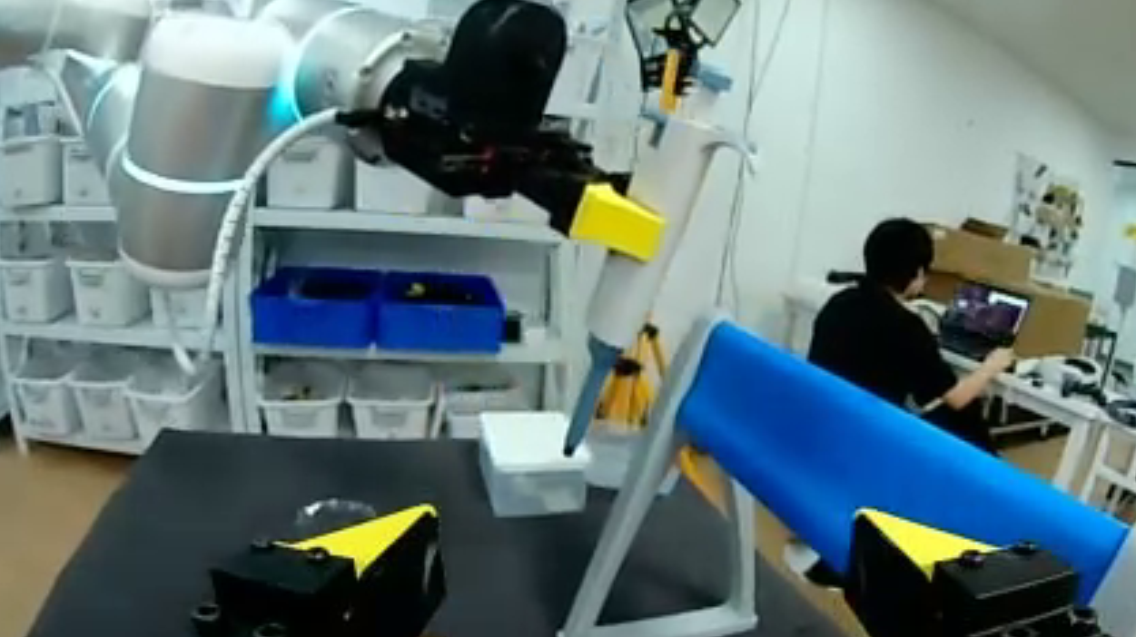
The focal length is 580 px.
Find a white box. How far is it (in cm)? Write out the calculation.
Pixel: (532, 475)
Opposite edges: (480, 464), (589, 464)
Size in the image = 589 - 480 = 109 px
Physical size: about 11.2 cm
Depth = focal length * physical size / size in the image = 580 * 11.2 / 109 = 59.6 cm
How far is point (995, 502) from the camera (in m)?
0.16
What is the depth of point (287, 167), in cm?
152.0
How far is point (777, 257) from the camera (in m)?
2.83
